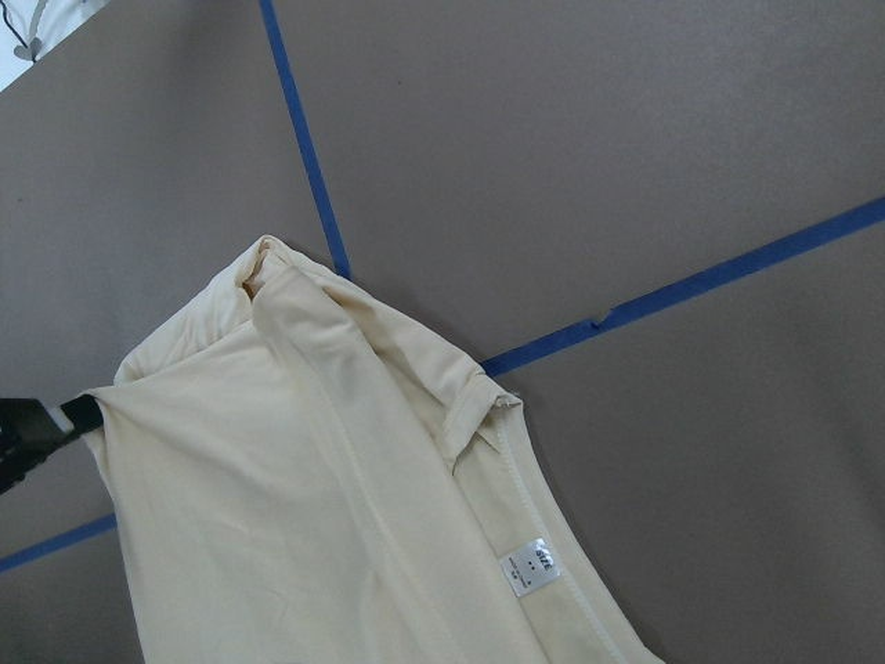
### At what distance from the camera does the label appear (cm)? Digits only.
31.4

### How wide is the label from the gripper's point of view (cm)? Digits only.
2.6

